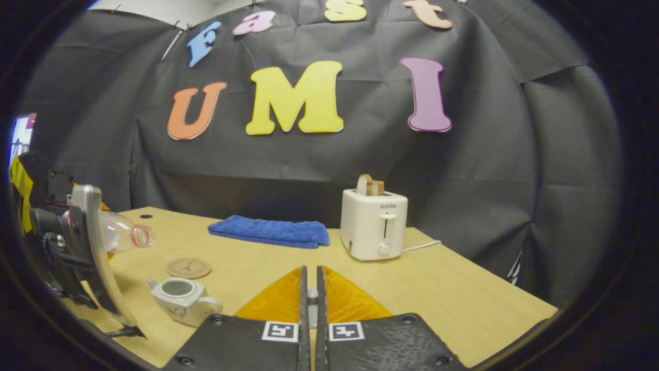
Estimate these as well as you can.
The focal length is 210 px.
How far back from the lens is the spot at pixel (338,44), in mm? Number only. 636
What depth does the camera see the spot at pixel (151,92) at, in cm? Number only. 72.9
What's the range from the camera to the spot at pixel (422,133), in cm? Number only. 59.0
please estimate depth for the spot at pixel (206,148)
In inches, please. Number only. 28.1
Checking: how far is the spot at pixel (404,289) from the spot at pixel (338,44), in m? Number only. 0.907
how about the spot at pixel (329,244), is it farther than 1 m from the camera nope
